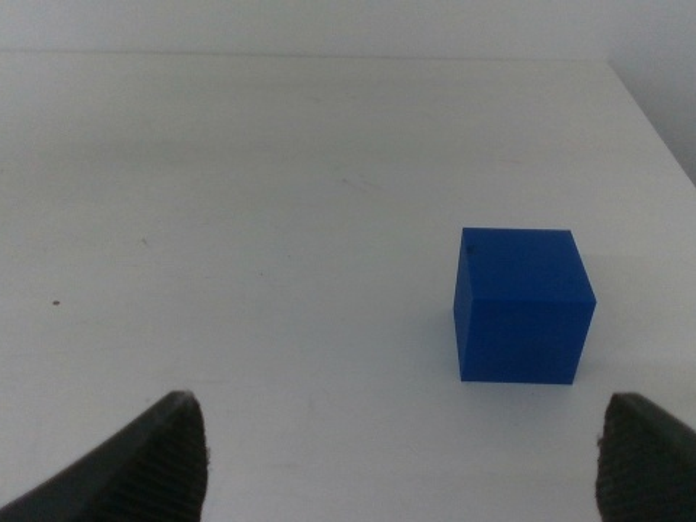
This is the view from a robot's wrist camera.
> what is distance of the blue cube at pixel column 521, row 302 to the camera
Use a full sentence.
From where the picture was taken, the blue cube at pixel column 521, row 302 is about 26.9 centimetres away.
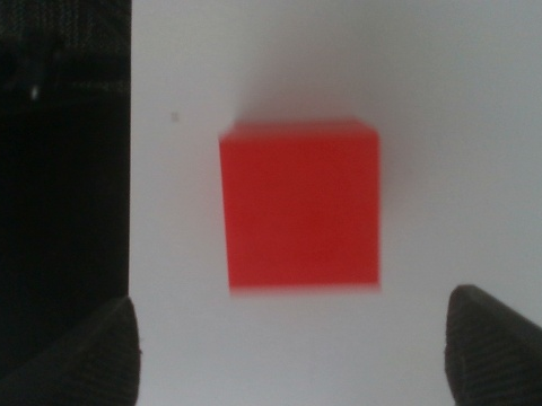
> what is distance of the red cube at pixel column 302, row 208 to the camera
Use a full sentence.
From where the picture was taken, the red cube at pixel column 302, row 208 is about 16.1 centimetres away.
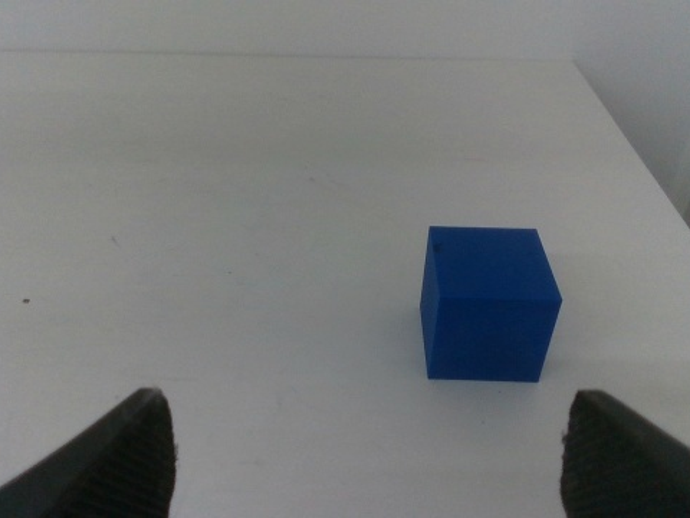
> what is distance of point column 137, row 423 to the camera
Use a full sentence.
From where the picture was taken, point column 137, row 423 is about 9.8 centimetres away.
